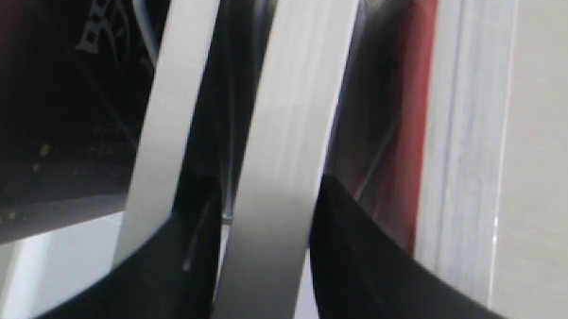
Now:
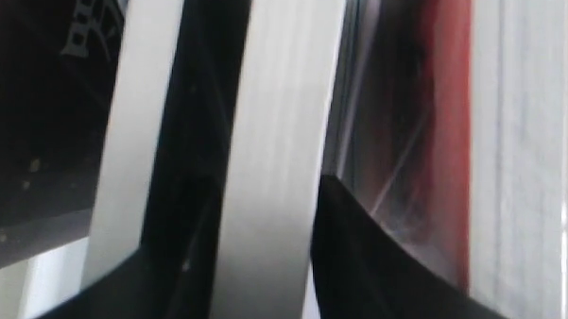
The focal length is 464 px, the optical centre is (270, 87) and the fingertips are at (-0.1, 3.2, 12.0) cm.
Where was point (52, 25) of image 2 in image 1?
[70, 22]
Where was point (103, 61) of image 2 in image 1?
[111, 59]
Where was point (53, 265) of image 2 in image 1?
[38, 253]
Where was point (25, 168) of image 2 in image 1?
[35, 152]
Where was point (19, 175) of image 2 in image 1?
[29, 158]
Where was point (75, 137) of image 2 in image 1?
[80, 127]
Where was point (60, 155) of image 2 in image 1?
[66, 142]
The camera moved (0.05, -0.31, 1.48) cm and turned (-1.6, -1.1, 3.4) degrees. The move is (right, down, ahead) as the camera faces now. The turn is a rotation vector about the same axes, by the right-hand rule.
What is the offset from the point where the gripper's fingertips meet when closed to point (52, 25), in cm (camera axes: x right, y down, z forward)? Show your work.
Same point in image 1: (70, 22)
Lens distortion: small
With the camera's turn undone = (70, 22) rotated by (1.6, 1.1, -3.4) degrees = (76, 21)
Parallax in x = 76 - 52 = 24 px
Pixels from centre = 76 - 270 = -194 px
Depth = (focal length * move right - pixels from centre * move ahead) / parallax = (464 * 0.05 - (-194) * 1.48) / 24 = (23.2 - (-287.12)) / 24 = 310.32 / 24 = 12.9 cm
Right of the camera = (x - centre x) * depth / focal length = (52 - 270) * 12.9 / 464 = -6.1 cm
Down from the camera = (y - centre y) * depth / focal length = (25 - 87) * 12.9 / 464 = -1.7 cm
Offset = (right, down, depth) - fingertips = (-6.1, -1.7, 12.9) - (-0.1, 3.2, 12.0) = (-6.0, -4.9, 0.9) cm
Between the fingers? no
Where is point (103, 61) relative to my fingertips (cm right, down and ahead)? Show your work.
Same point in image 1: (111, 59)
Lens distortion: small
With the camera's turn undone = (111, 59) rotated by (1.6, 1.1, -3.4) degrees = (119, 55)
Parallax in x = 119 - 103 = 16 px
Pixels from centre = 119 - 270 = -151 px
Depth = (focal length * move right - pixels from centre * move ahead) / parallax = (464 * 0.05 - (-151) * 1.48) / 16 = (23.2 - (-223.48)) / 16 = 246.68 / 16 = 15.4 cm
Right of the camera = (x - centre x) * depth / focal length = (103 - 270) * 15.4 / 464 = -5.5 cm
Down from the camera = (y - centre y) * depth / focal length = (61 - 87) * 15.4 / 464 = -0.9 cm
Offset = (right, down, depth) - fingertips = (-5.5, -0.9, 15.4) - (-0.1, 3.2, 12.0) = (-5.4, -4.1, 3.4) cm
Between the fingers? no
